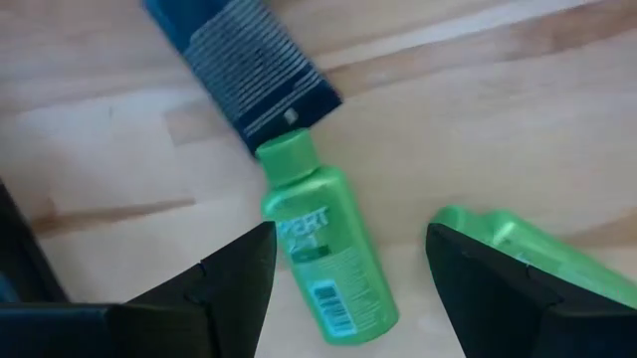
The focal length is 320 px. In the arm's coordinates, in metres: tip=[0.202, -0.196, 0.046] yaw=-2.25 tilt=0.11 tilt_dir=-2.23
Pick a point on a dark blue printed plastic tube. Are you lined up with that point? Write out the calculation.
Dark blue printed plastic tube: at (269, 89)
Going straight down, the gripper lands at: (336, 202)
Offset right in the picture ≈ -0.027 m
Offset up in the picture ≈ 0.046 m
Picture right, in the arm's axes = (cos(yaw), sin(yaw)) = (cos(-2.25), sin(-2.25)) = (-0.628, -0.778)
Picture up, in the arm's axes = (-sin(yaw), cos(yaw)) = (0.778, -0.628)
Move = offset right × picture right + offset up × picture up = -0.027 × (-0.628, -0.778) + 0.046 × (0.778, -0.628) = (0.053, -0.008) m
Target = tip + move = (0.202, -0.196) + (0.053, -0.008) = (0.255, -0.204) m
Distance to move = √(0.053² + (-0.008)²) = 0.054 m
Lined up (within 0.02 m)? 0.054 ≥ 0.02, so no
